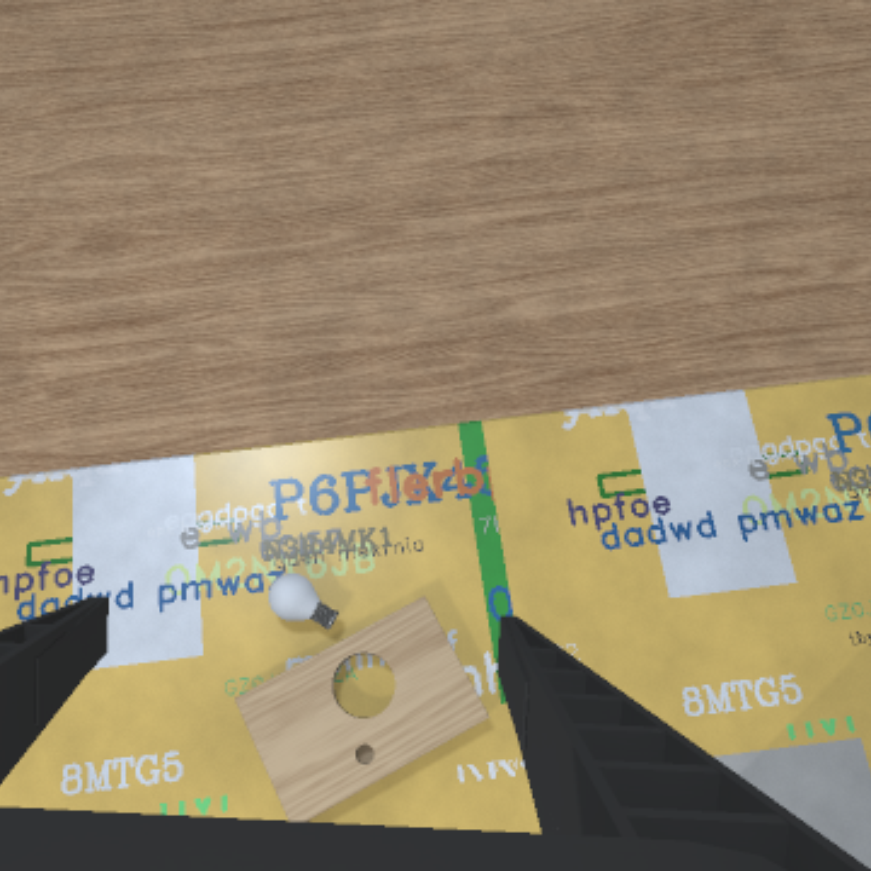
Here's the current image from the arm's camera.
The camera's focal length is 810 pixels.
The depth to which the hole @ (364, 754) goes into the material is 0.9cm.
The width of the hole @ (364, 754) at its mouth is 1.0cm.
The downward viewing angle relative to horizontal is 72 degrees.
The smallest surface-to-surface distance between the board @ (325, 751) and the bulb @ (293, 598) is 0.9cm.
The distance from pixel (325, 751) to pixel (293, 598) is 8.1cm.
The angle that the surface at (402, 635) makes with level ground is 0 degrees.
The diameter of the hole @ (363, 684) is 3.4cm.
